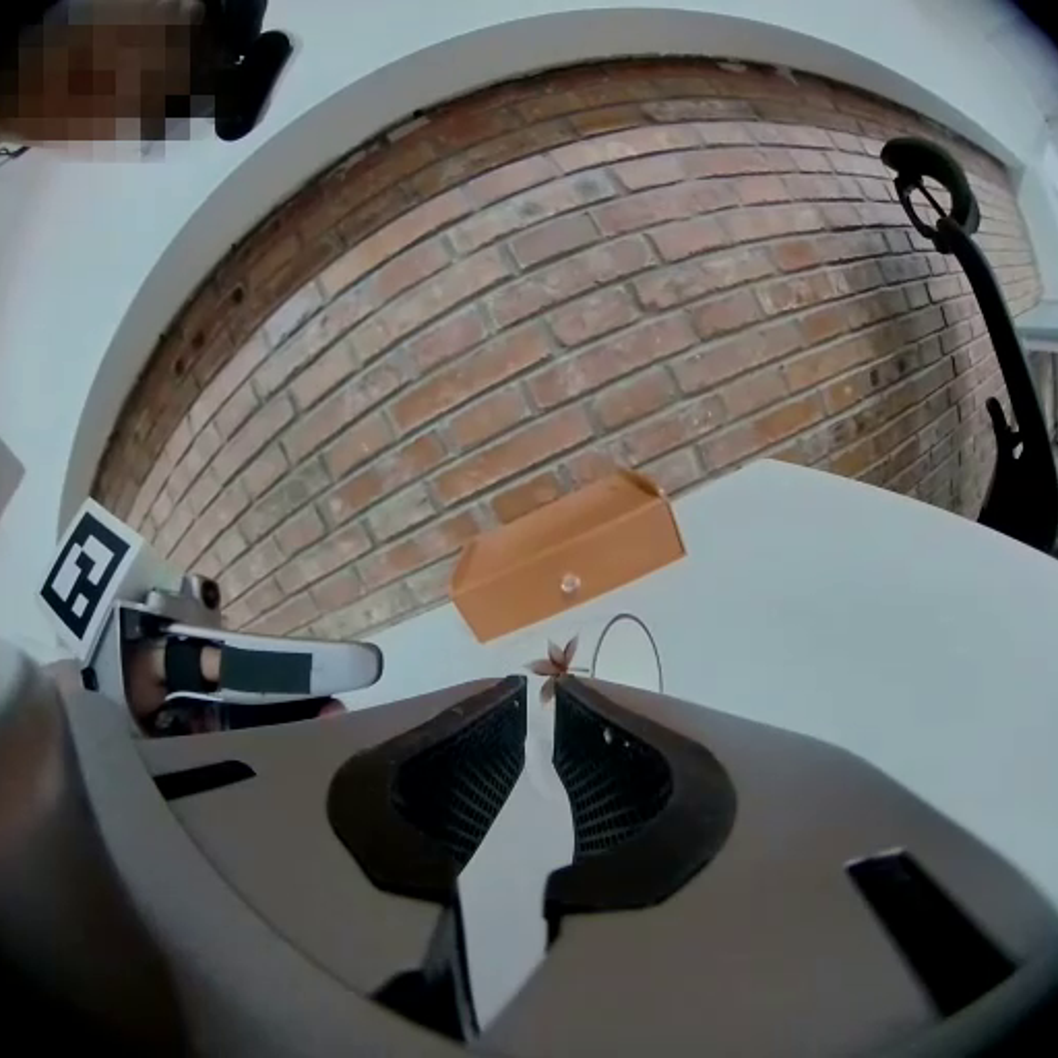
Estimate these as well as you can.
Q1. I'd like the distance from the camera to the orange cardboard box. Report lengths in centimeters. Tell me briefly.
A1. The depth of the orange cardboard box is 29.9 cm.

